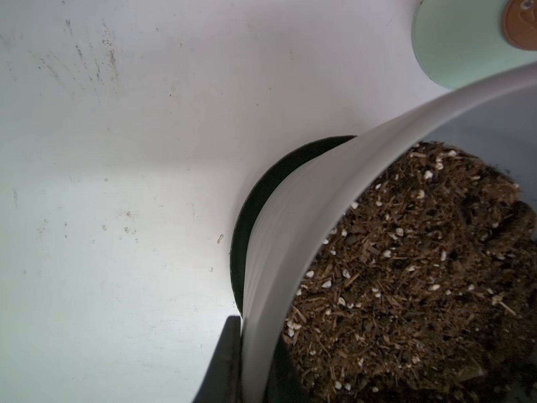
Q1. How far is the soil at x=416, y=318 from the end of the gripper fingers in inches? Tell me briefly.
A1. About 4.7 in from the soil at x=416, y=318.

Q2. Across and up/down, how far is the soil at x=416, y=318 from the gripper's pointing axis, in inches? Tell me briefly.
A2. Shift 4.2 in right and 1.6 in down.

